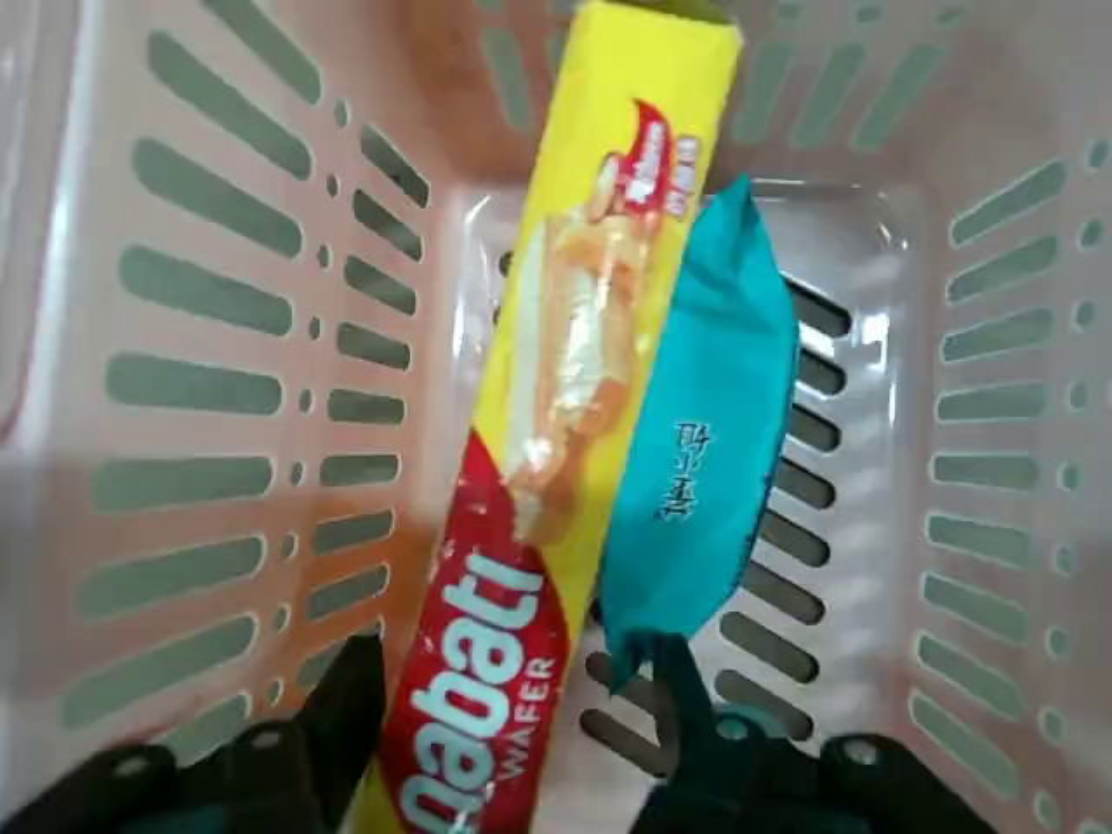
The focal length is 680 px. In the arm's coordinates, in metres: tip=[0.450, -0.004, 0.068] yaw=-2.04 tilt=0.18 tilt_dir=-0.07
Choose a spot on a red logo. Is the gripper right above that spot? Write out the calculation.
Red logo: at (504, 608)
Going straight down, the gripper lands at: (521, 655)
Error right in the picture ≈ 0.003 m
Error up in the picture ≈ 0.021 m
Picture right, in the arm's axes = (cos(yaw), sin(yaw)) = (cos(-2.04), sin(-2.04)) = (-0.452, -0.892)
Picture up, in the arm's axes = (-sin(yaw), cos(yaw)) = (0.892, -0.452)
Move = error right * picture right + error up * picture up = 0.003 * (-0.452, -0.892) + 0.021 * (0.892, -0.452) = (0.017, -0.012) m
Target = tip + move = (0.450, -0.004) + (0.017, -0.012) = (0.467, -0.016) m
Distance to move = sqrt(0.017^2 + (-0.012)^2) = 0.021 m
Lined up (within 0.02 m)? 0.021 >= 0.02, so no
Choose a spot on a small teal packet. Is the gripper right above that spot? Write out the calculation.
Small teal packet: at (704, 419)
Going straight down, the gripper lands at: (521, 655)
Error right in the picture ≈ 0.044 m
Error up in the picture ≈ 0.055 m
Picture right, in the arm's axes = (cos(yaw), sin(yaw)) = (cos(-2.04), sin(-2.04)) = (-0.452, -0.892)
Picture up, in the arm's axes = (-sin(yaw), cos(yaw)) = (0.892, -0.452)
Move = error right * picture right + error up * picture up = 0.044 * (-0.452, -0.892) + 0.055 * (0.892, -0.452) = (0.029, -0.064) m
Target = tip + move = (0.450, -0.004) + (0.029, -0.064) = (0.479, -0.068) m
Distance to move = sqrt(0.029^2 + (-0.064)^2) = 0.070 m
Lined up (within 0.02 m)? 0.070 >= 0.02, so no
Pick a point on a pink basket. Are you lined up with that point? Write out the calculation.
Pink basket: at (228, 348)
Going straight down, the gripper lands at: (521, 655)
Error right in the picture ≈ -0.048 m
Error up in the picture ≈ 0.066 m
Picture right, in the arm's axes = (cos(yaw), sin(yaw)) = (cos(-2.04), sin(-2.04)) = (-0.452, -0.892)
Picture up, in the arm's axes = (-sin(yaw), cos(yaw)) = (0.892, -0.452)
Move = error right * picture right + error up * picture up = -0.048 * (-0.452, -0.892) + 0.066 * (0.892, -0.452) = (0.081, 0.013) m
Target = tip + move = (0.450, -0.004) + (0.081, 0.013) = (0.531, 0.009) m
Distance to move = sqrt(0.081^2 + 0.013^2) = 0.082 m
Lined up (within 0.02 m)? 0.082 >= 0.02, so no
